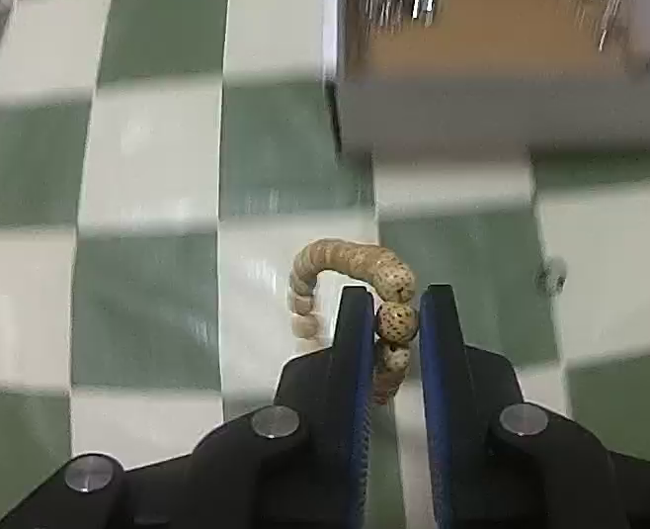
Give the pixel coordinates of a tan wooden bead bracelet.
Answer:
(355, 266)

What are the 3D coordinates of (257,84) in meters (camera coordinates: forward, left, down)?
(0.306, 0.036, -0.093)

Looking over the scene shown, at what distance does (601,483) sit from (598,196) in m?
0.24

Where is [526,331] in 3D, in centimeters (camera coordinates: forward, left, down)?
(26.3, -8.9, 3.2)

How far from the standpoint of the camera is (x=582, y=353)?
10.12 inches

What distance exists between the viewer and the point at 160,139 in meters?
0.30

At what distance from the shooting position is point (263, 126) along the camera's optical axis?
0.980ft

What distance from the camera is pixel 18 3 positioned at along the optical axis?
1.105ft

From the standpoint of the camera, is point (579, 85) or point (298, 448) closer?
point (298, 448)

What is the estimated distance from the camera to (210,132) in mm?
300

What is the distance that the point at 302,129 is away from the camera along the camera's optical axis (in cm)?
29.7

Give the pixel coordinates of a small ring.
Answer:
(551,281)

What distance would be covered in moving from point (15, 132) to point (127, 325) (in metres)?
0.13

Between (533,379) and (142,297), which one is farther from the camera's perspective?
(142,297)

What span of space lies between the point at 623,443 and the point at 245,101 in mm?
250

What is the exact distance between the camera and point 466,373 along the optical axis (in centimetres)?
9.1

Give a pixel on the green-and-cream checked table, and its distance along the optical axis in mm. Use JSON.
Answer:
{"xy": [151, 264], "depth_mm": 285}

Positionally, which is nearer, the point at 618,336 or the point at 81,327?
the point at 618,336

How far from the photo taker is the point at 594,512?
0.196 feet

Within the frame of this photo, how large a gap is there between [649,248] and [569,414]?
3.56 inches
